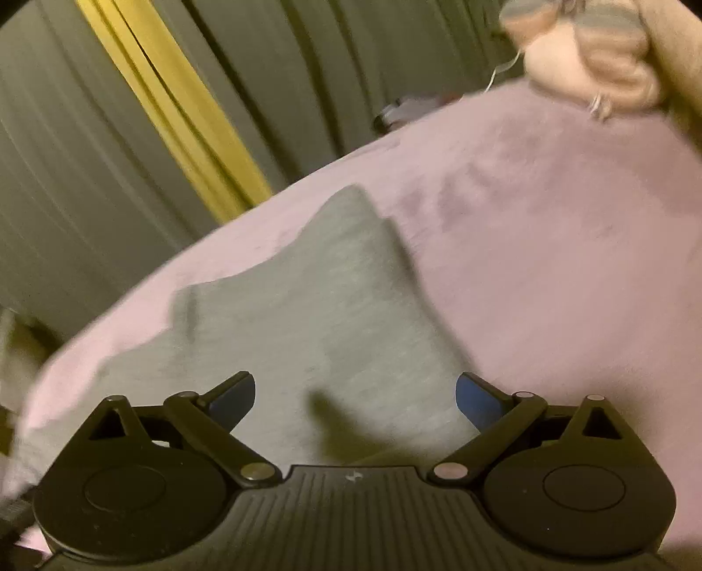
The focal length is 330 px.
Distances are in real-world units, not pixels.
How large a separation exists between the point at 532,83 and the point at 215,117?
948 millimetres

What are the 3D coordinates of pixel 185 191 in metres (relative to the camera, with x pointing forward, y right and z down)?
(1.008, -0.619, -0.387)

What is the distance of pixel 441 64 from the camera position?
953mm

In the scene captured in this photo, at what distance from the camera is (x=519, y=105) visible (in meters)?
0.35

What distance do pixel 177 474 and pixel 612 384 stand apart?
0.19m

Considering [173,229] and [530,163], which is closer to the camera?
[530,163]

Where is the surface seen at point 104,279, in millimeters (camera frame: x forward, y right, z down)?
(1094, -1097, -86)

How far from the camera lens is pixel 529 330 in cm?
17.9

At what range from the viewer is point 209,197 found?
104.0cm

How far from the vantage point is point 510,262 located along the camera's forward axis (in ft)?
0.71

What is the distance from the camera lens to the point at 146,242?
1.08m

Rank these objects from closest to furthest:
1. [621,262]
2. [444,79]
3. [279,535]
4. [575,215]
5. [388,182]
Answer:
[279,535]
[621,262]
[575,215]
[388,182]
[444,79]

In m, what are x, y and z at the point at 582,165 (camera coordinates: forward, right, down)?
(0.238, 0.217, -0.128)

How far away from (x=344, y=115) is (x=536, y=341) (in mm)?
1084

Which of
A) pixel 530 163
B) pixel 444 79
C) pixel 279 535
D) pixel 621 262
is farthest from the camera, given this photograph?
pixel 444 79

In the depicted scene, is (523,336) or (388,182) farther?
(388,182)

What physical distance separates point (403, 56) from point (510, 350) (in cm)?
116.4

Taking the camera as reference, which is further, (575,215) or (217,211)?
(217,211)

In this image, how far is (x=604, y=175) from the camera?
219 mm

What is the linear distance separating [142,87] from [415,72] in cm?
95.7

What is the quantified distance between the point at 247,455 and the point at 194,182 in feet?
3.82

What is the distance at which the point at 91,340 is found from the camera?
501 mm

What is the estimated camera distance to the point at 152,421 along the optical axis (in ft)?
0.24
